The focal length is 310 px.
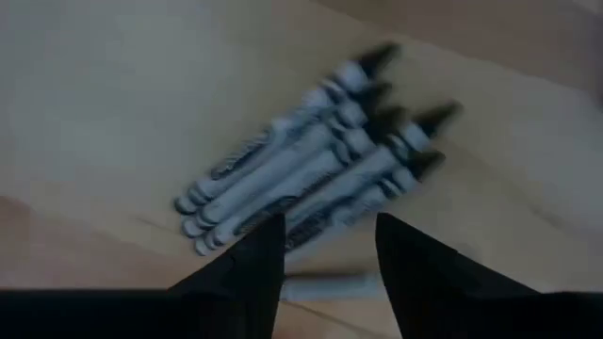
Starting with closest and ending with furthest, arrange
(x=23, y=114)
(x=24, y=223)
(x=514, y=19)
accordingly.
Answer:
1. (x=514, y=19)
2. (x=23, y=114)
3. (x=24, y=223)

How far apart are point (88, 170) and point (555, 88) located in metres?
0.16

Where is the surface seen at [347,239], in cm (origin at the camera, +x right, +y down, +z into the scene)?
(1.6, 2.6, 11.6)

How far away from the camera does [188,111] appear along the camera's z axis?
0.10 m

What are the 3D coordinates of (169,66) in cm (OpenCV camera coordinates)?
(-4.3, -3.3, 9.5)

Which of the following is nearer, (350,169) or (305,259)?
(350,169)

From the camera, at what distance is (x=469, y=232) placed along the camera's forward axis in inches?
4.32

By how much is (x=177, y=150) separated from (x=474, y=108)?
3.85 inches

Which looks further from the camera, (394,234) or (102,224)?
(102,224)

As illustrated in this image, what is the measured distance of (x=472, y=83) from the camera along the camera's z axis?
0.09m

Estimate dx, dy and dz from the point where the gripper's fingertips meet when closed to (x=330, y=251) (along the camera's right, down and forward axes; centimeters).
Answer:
(-0.1, 1.3, 1.0)

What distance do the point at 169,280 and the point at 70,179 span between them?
0.186 ft

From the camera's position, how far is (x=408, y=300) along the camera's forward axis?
3.07 inches

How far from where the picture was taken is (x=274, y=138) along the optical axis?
9.8 cm

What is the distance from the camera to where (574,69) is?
0.09m

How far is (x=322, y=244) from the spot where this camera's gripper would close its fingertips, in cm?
1.3

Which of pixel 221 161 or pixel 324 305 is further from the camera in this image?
pixel 324 305

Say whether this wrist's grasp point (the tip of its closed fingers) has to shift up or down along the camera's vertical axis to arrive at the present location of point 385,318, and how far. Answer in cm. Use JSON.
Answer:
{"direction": "down", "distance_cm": 4.5}

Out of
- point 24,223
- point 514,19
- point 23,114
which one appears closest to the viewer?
point 514,19

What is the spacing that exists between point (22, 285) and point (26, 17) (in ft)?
0.41

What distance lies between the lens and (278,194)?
0.10 m

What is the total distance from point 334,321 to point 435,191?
7.4cm

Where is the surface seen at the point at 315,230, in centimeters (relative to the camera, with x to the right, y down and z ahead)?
(0.4, 2.1, 10.7)

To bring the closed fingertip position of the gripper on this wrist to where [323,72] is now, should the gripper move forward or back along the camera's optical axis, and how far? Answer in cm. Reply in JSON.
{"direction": "back", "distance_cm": 1.7}

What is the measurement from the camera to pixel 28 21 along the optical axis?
94mm

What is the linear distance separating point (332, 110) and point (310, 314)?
92 mm

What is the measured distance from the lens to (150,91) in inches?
3.91
